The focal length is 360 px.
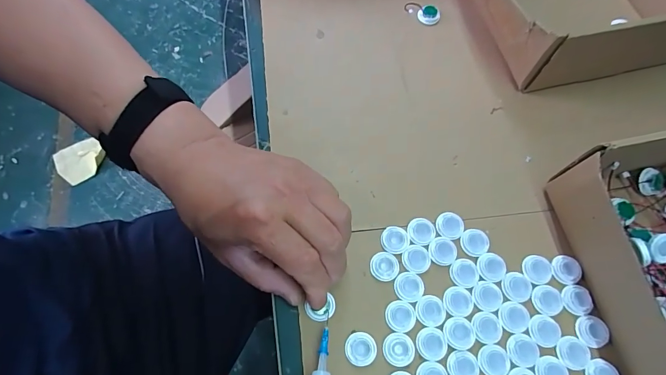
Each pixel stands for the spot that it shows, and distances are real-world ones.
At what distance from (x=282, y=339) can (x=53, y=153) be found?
120.4 cm

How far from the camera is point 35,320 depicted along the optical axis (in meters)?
0.280

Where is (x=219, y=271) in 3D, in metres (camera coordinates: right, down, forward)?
(-0.138, 0.102, 0.434)

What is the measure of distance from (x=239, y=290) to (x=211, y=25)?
118.7 cm

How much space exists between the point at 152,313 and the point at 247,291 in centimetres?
11.6

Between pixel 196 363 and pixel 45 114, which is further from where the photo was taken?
pixel 45 114

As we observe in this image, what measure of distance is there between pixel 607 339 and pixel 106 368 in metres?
0.412

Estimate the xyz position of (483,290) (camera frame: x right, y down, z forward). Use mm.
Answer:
(117, 81, 286)

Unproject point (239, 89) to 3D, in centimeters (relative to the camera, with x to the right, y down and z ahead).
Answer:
(-24.7, -25.7, 95.7)

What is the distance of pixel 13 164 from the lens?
108.6cm

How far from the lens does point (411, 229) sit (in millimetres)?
302

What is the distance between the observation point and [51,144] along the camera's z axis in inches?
44.07

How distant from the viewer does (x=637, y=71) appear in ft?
1.233

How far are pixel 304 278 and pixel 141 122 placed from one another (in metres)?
0.166

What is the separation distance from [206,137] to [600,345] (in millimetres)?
333

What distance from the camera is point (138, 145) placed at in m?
0.258

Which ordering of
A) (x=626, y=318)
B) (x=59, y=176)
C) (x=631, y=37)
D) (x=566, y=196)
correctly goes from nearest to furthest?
(x=626, y=318), (x=566, y=196), (x=631, y=37), (x=59, y=176)

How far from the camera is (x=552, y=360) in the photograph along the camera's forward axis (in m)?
0.269

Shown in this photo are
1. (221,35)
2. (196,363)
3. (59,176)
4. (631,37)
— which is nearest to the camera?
(631,37)

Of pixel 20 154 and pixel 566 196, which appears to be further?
pixel 20 154

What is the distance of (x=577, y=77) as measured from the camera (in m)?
0.363

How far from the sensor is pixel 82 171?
3.521 feet

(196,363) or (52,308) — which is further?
(196,363)
